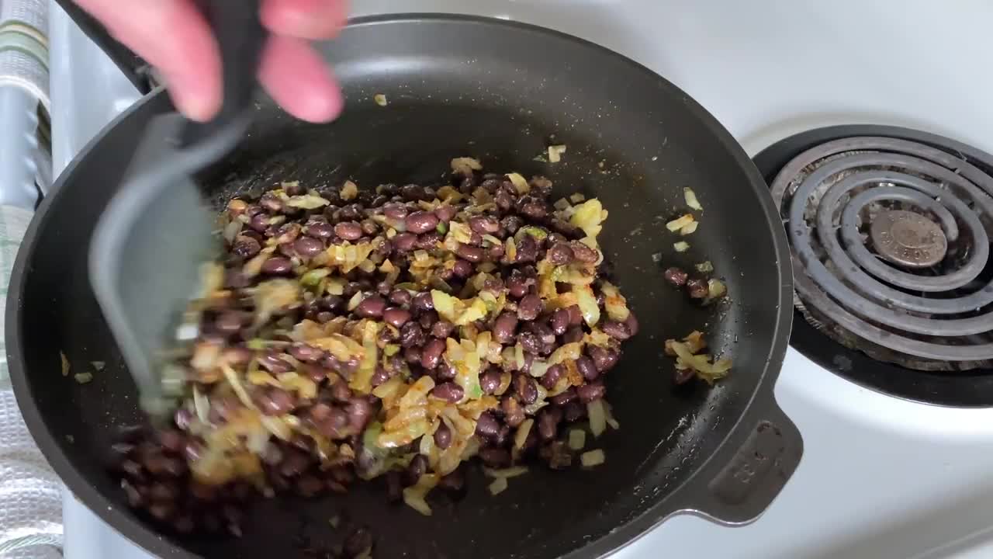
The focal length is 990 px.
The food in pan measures 15.5 centimeters across.
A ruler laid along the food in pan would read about 23.9 centimeters.
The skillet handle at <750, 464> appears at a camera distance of 36.9 centimeters.
